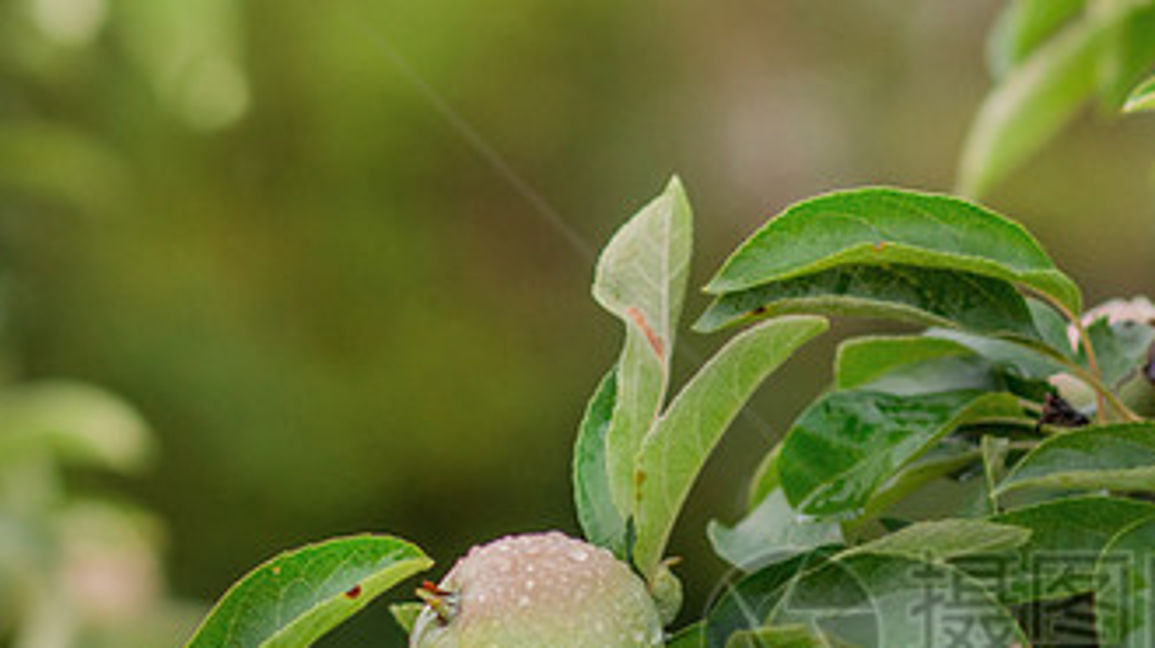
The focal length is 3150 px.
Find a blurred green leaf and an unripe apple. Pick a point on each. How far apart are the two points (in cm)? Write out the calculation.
Blurred green leaf: at (281, 618), depth ≈ 54.8 cm
Unripe apple: at (540, 628), depth ≈ 53.0 cm
Gap in the image plane ≈ 4.8 cm
Depth gap = 54.8 − 53.0 = 1.8 cm
Distance = √(gap in the image plane² + depth gap²) = √(4.8² + 1.8²) = 5.1 cm
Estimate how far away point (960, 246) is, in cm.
55.5
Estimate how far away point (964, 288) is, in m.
0.573
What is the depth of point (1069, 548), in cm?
54.2
